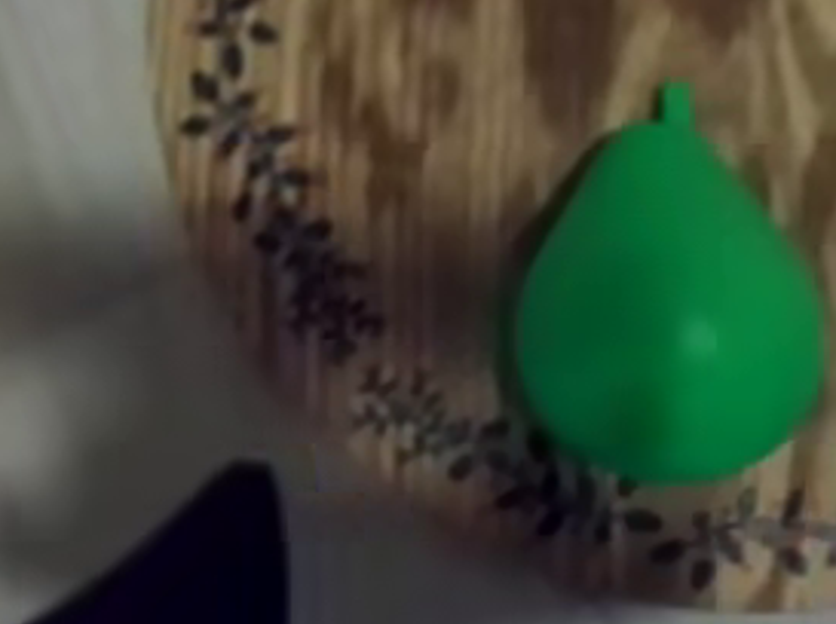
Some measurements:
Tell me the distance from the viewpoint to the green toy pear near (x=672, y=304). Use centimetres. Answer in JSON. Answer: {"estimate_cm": 24.6}
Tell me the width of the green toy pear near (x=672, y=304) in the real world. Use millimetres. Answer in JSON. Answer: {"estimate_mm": 68}
